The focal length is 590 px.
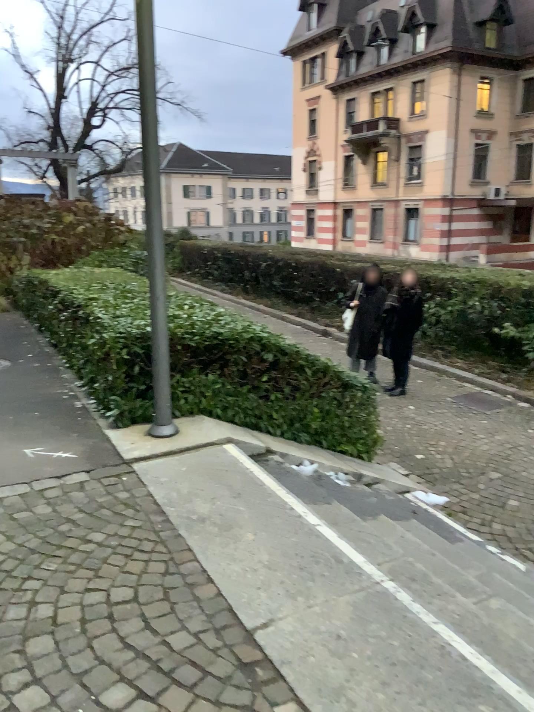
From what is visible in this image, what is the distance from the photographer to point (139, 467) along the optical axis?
12.0 ft

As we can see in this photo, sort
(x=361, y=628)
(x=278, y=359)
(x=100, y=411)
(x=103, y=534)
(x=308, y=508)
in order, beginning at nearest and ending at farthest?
(x=361, y=628)
(x=103, y=534)
(x=308, y=508)
(x=100, y=411)
(x=278, y=359)

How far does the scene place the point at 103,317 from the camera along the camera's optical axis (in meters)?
4.68

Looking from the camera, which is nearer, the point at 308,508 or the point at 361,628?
the point at 361,628

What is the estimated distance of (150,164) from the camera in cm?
364

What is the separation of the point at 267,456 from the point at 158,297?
1.32 metres

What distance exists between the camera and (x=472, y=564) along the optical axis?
3.34 metres

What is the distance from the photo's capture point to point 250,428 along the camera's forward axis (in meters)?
4.59

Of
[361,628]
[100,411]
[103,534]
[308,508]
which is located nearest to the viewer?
[361,628]

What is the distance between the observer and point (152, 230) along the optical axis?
3730 millimetres

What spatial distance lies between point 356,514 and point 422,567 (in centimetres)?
67

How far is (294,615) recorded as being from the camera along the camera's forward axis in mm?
2346

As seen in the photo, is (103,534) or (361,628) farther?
(103,534)

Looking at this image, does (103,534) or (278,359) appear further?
(278,359)

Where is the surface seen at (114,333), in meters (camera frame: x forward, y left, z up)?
(4.41, 1.13, 0.11)

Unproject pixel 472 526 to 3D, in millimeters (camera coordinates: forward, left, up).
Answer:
(4559, -1596, -1369)

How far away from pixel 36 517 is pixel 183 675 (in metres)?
1.36

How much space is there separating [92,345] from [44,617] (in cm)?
259

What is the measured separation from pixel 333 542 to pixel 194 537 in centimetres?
67

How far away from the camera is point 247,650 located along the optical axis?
216 centimetres

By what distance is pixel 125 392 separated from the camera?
448 cm

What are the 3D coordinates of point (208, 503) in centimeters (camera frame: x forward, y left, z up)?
(321, 31, -84)

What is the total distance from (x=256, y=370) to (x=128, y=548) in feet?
7.38
